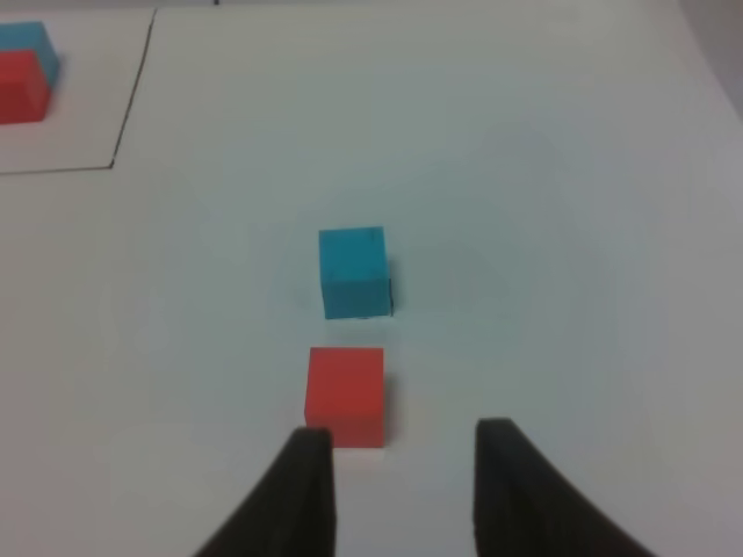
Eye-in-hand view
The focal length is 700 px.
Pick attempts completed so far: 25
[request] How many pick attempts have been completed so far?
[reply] 25 pick attempts
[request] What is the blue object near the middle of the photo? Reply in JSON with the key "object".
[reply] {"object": "cube"}
[request] How far should the jaws open to grab the red cube at [344, 396], in centimeters? Tell me briefly.
[reply] roughly 4.1 cm
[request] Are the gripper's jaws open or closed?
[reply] Open
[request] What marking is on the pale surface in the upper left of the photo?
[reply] Thin dark lines forming a corner
